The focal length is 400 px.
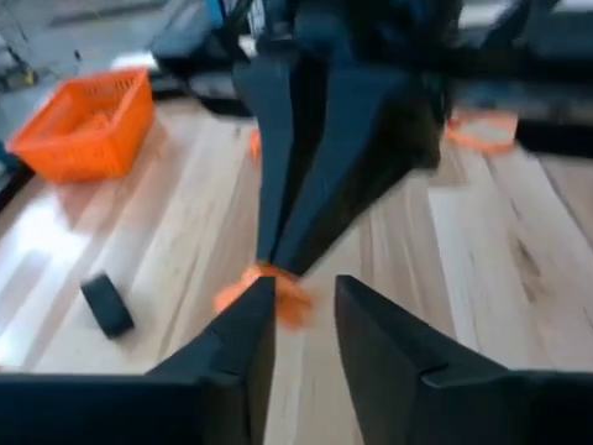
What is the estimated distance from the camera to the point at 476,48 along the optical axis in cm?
12.3

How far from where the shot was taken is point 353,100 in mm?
128

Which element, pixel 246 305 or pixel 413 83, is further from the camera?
pixel 413 83

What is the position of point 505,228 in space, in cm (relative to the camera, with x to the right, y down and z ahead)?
(14.4, 0.4, 28.4)

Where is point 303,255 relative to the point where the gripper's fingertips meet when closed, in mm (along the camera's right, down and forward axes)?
(-2, -9, 25)

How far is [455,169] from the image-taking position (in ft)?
1.102

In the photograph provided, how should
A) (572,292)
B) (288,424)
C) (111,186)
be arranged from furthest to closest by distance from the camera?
(111,186), (572,292), (288,424)

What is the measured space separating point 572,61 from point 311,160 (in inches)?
3.15

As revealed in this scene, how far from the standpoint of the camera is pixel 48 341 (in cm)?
26.7

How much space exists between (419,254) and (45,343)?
10.51 inches

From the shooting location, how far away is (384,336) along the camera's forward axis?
2.85 inches

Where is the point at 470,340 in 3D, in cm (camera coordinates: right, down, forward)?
(9.7, 6.7, 23.0)

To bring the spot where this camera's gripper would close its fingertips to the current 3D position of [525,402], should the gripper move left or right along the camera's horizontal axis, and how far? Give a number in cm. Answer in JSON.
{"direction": "right", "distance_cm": 1.9}

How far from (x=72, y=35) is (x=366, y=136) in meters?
4.483

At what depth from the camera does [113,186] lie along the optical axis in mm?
393

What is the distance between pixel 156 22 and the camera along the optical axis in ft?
11.615

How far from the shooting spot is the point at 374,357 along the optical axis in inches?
3.05

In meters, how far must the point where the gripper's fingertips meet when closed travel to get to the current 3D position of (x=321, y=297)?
0.158

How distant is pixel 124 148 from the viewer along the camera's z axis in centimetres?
39.4

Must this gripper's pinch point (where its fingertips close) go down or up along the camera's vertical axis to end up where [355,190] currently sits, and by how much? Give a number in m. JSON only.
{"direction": "up", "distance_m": 0.031}

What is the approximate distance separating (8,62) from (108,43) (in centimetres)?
94.0

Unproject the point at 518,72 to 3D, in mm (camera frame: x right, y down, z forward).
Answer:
(65, -44, 121)

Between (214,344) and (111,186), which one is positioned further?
(111,186)

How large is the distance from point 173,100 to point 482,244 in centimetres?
40.6

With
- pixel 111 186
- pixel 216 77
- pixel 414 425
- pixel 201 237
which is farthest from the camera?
pixel 111 186

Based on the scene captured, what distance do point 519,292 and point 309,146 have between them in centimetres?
17.7
